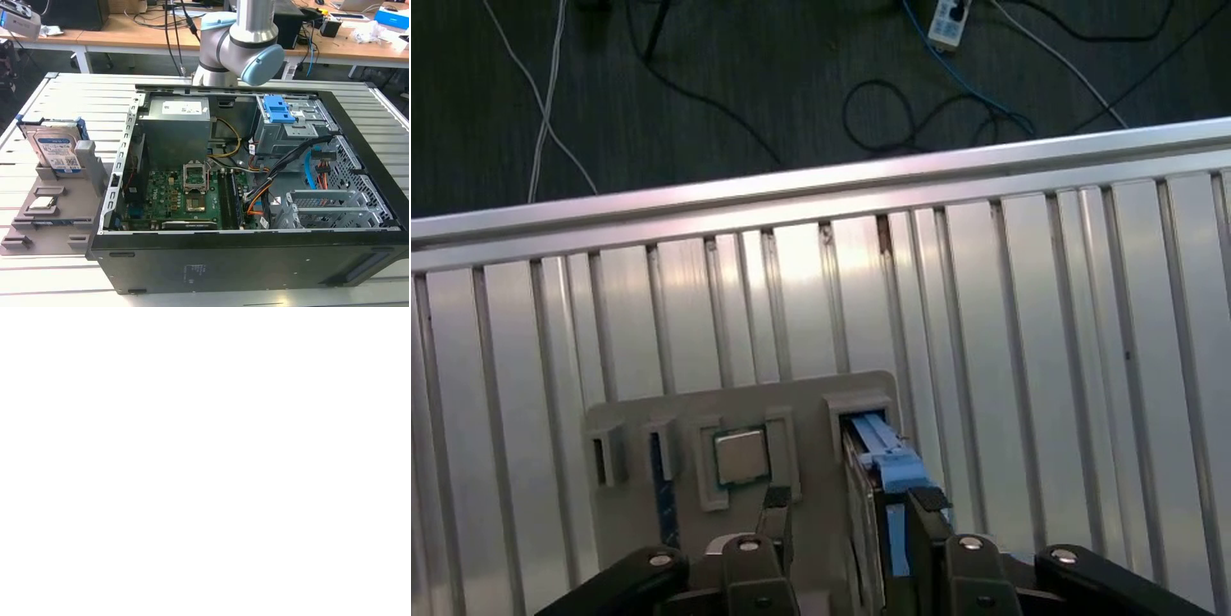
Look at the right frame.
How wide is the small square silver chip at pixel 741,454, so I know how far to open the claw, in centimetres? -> The span of the small square silver chip at pixel 741,454 from edge to edge is 3.3 cm.
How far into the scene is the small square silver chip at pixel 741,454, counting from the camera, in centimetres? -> Relative to the camera, the small square silver chip at pixel 741,454 sits at a depth of 32.7 cm.
